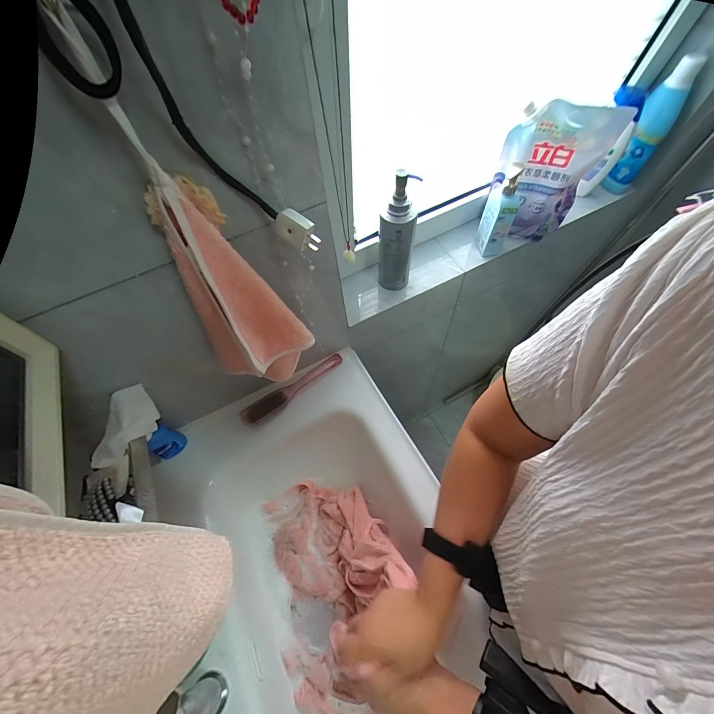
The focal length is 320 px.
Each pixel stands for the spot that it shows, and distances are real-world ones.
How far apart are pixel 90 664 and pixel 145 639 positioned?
38mm

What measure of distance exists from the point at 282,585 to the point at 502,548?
44.7cm

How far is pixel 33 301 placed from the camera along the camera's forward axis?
34.0 cm

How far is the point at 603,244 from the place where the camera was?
0.944 metres

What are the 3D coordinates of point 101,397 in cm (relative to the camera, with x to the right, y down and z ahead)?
(-38.4, 6.1, 48.4)

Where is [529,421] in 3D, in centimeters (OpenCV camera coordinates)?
(16.4, 6.2, 30.5)

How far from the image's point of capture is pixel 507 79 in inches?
18.09

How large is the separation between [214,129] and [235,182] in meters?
0.048

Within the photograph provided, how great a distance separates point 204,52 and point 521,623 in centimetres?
57.5

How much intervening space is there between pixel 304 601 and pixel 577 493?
0.567 metres

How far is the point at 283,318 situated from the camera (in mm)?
456

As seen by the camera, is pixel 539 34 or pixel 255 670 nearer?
pixel 539 34

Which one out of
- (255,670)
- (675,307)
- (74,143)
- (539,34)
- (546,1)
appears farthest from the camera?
(255,670)

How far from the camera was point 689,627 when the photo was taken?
167 mm

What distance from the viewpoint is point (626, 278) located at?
8.10 inches

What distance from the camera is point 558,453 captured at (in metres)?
0.257

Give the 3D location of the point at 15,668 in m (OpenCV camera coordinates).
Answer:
(-0.131, 0.119, 0.123)

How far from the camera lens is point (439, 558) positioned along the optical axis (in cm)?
37.0

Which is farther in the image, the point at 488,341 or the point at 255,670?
the point at 488,341

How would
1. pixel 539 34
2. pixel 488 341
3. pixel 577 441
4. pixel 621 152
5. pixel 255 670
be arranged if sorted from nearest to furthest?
pixel 577 441
pixel 539 34
pixel 255 670
pixel 621 152
pixel 488 341

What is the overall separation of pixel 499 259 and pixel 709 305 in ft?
2.111

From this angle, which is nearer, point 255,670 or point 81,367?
point 81,367

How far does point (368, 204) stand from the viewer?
2.389 feet
